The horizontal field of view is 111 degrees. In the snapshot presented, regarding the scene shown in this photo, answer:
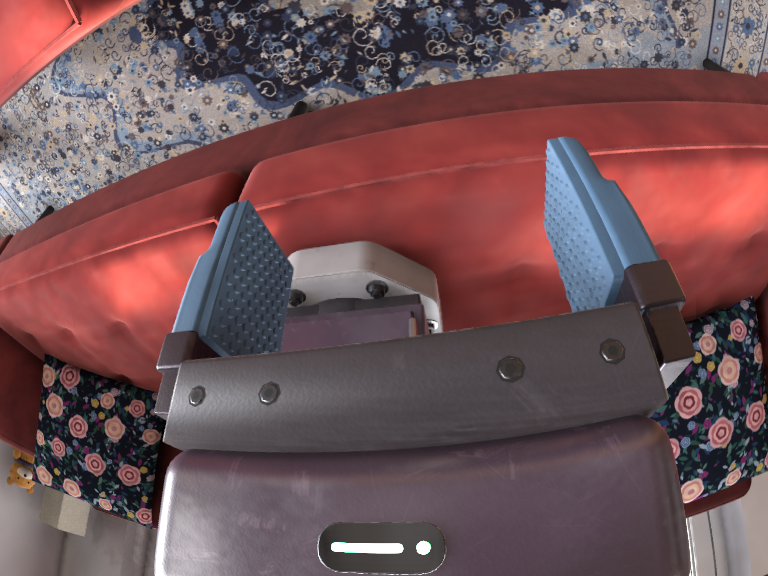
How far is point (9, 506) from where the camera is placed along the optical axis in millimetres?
884

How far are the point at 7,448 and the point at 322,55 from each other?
5.780ft

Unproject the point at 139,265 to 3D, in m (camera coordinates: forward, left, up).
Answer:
(0.500, 0.354, 0.033)

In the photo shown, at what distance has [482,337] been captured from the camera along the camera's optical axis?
0.216 ft

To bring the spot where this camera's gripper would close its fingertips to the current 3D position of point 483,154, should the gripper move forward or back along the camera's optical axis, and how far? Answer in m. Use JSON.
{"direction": "forward", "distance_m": 0.263}

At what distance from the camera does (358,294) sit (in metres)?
0.456

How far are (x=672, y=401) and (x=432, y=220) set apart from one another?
524 millimetres

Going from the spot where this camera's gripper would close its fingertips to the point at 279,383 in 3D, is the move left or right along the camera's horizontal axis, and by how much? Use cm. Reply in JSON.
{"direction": "left", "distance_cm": 2.6}

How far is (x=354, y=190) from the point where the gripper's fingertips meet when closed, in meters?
0.302

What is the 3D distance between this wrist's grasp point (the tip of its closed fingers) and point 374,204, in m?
0.299

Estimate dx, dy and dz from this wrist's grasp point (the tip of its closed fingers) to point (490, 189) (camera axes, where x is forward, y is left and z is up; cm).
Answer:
(26.8, -10.5, 7.7)

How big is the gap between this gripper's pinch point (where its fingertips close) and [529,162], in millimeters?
309

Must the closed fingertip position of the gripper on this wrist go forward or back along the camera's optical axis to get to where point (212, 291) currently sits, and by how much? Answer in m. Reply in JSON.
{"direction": "back", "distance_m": 0.027}

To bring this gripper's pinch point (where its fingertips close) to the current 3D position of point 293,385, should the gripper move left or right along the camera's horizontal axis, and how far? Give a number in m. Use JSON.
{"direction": "left", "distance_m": 0.023}

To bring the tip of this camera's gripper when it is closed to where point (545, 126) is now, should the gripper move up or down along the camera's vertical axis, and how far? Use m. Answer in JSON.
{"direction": "up", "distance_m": 0.155}

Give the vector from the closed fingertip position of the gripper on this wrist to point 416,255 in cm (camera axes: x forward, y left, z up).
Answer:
(34.0, -3.2, 1.3)

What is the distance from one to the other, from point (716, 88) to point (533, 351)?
680mm

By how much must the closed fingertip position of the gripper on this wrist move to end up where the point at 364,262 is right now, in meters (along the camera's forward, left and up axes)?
(0.302, 0.028, 0.002)

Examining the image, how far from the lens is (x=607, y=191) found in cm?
8.6

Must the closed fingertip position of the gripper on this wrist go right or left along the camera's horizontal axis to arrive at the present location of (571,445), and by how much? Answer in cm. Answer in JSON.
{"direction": "right", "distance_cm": 2.1}
